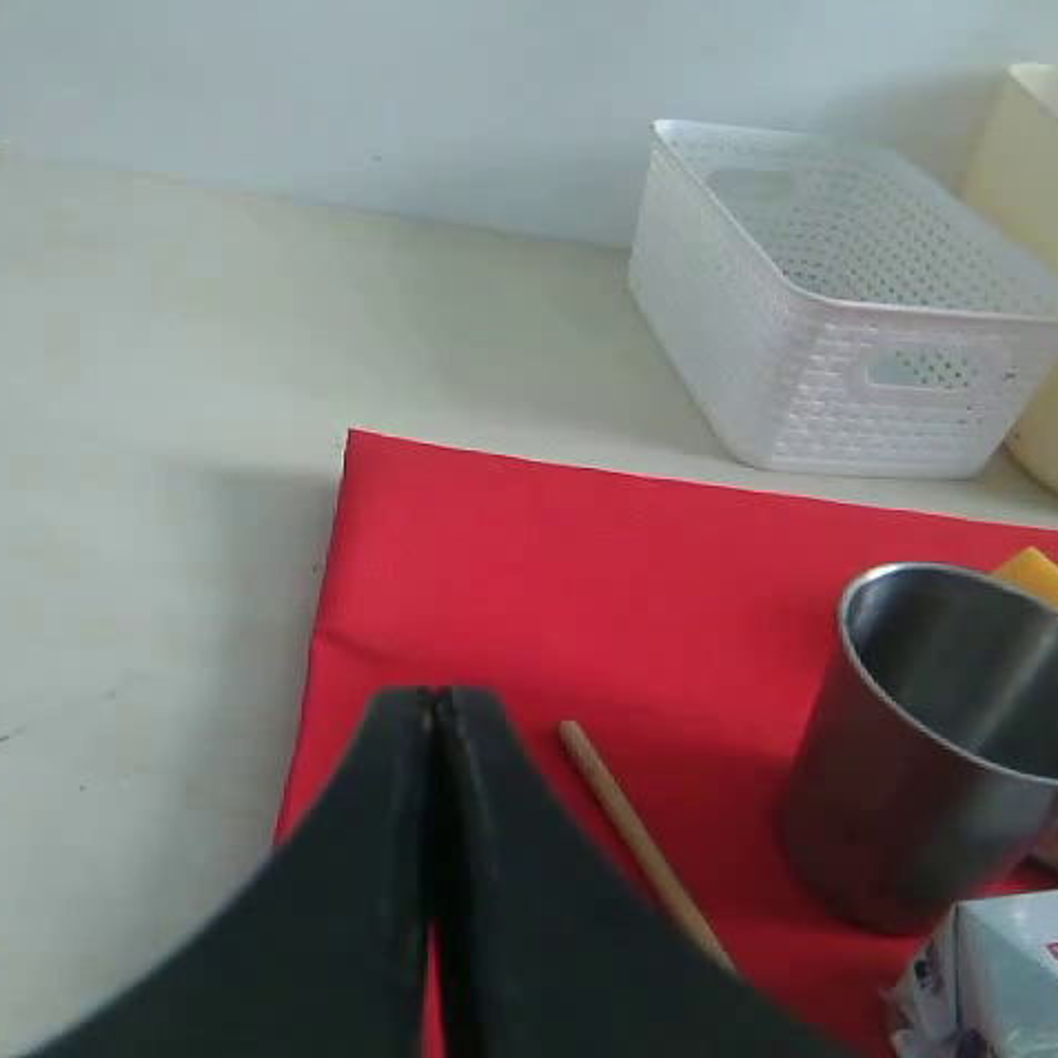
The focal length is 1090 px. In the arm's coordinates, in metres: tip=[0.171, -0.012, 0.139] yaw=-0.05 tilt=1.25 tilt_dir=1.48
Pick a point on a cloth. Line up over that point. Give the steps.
Cloth: pixel (659, 613)
Spot straight below the gripper: below the image
Offset right in the image: about 0.105 m
Offset up in the image: about 0.199 m
Image right, in the arm's axes = (cos(yaw), sin(yaw)) = (cos(-0.05), sin(-0.05)) = (0.999, -0.050)
Image up, in the arm's axes = (-sin(yaw), cos(yaw)) = (0.050, 0.999)
Move = offset right * image right + offset up * image up = 0.105 * (0.999, -0.050) + 0.199 * (0.050, 0.999) = (0.115, 0.194) m
New position = tip + move = (0.171, -0.012) + (0.115, 0.194) = (0.286, 0.182) m
Length of the move = sqrt(0.115^2 + 0.194^2) = 0.226 m
Lined up to begin with (within 0.02 m)? 0.226 >= 0.02, so no
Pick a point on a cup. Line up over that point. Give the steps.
Cup: pixel (974, 713)
Spot straight below the gripper: below the image
Offset right in the image: about 0.177 m
Offset up in the image: about 0.133 m
Image right, in the arm's axes = (cos(yaw), sin(yaw)) = (cos(-0.05), sin(-0.05)) = (0.999, -0.050)
Image up, in the arm's axes = (-sin(yaw), cos(yaw)) = (0.050, 0.999)
Move = offset right * image right + offset up * image up = 0.177 * (0.999, -0.050) + 0.133 * (0.050, 0.999) = (0.183, 0.124) m
New position = tip + move = (0.171, -0.012) + (0.183, 0.124) = (0.354, 0.112) m
Length of the move = sqrt(0.183^2 + 0.124^2) = 0.221 m
Lined up to begin with (within 0.02 m)? 0.221 >= 0.02, so no
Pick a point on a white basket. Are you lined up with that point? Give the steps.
White basket: pixel (850, 327)
Spot straight below the gripper: below the image
Offset right in the image: about 0.183 m
Offset up in the image: about 0.309 m
Image right, in the arm's axes = (cos(yaw), sin(yaw)) = (cos(-0.05), sin(-0.05)) = (0.999, -0.050)
Image up, in the arm's axes = (-sin(yaw), cos(yaw)) = (0.050, 0.999)
Move = offset right * image right + offset up * image up = 0.183 * (0.999, -0.050) + 0.309 * (0.050, 0.999) = (0.198, 0.300) m
New position = tip + move = (0.171, -0.012) + (0.198, 0.300) = (0.369, 0.288) m
Length of the move = sqrt(0.198^2 + 0.300^2) = 0.359 m
Lined up (within 0.02 m)? 0.359 >= 0.02, so no
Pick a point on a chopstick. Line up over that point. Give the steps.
Chopstick: pixel (580, 748)
Spot straight below the gripper: below the image
Offset right in the image: about 0.068 m
Offset up in the image: about 0.135 m
Image right, in the arm's axes = (cos(yaw), sin(yaw)) = (cos(-0.05), sin(-0.05)) = (0.999, -0.050)
Image up, in the arm's axes = (-sin(yaw), cos(yaw)) = (0.050, 0.999)
Move = offset right * image right + offset up * image up = 0.068 * (0.999, -0.050) + 0.135 * (0.050, 0.999) = (0.075, 0.131) m
New position = tip + move = (0.171, -0.012) + (0.075, 0.131) = (0.246, 0.119) m
Length of the move = sqrt(0.075^2 + 0.131^2) = 0.151 m
Lined up to begin with (within 0.02 m)? 0.151 >= 0.02, so no
